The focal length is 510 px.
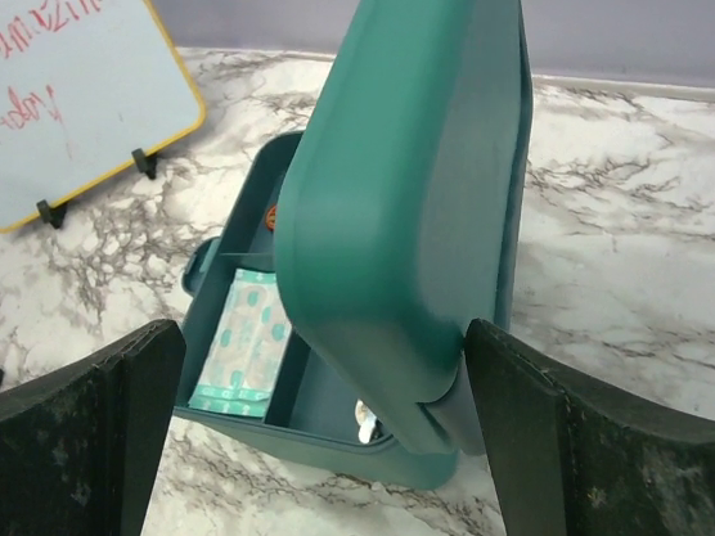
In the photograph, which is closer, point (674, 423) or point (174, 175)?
point (674, 423)

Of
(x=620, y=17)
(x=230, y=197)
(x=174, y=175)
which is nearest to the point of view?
(x=620, y=17)

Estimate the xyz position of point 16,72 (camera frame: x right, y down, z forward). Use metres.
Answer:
(-0.429, -0.245, 0.610)

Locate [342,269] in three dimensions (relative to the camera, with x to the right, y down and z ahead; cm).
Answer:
(-0.3, 0.0, 10.2)

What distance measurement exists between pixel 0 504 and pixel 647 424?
9.3cm

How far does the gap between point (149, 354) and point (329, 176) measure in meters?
0.062

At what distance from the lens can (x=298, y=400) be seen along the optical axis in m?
0.286

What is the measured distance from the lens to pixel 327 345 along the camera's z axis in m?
0.115

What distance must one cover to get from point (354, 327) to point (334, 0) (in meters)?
0.582

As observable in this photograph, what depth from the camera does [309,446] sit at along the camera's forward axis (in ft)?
0.822

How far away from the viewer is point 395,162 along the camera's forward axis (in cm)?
11.0

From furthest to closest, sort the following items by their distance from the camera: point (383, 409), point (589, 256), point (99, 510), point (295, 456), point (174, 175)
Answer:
point (174, 175) → point (589, 256) → point (295, 456) → point (383, 409) → point (99, 510)

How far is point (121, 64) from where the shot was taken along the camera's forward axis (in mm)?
607

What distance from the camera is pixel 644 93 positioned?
1.469ft

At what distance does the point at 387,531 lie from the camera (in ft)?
1.073

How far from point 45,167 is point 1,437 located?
0.692 meters

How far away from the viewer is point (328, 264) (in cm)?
10.3

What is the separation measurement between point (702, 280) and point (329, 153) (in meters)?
0.332

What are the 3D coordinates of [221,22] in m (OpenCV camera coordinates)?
(-0.201, -0.364, 0.735)

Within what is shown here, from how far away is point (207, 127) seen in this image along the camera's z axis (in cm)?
66.6

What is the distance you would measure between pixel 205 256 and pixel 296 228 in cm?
28.0

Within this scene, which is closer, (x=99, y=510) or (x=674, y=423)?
(x=674, y=423)

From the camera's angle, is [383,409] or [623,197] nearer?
[383,409]
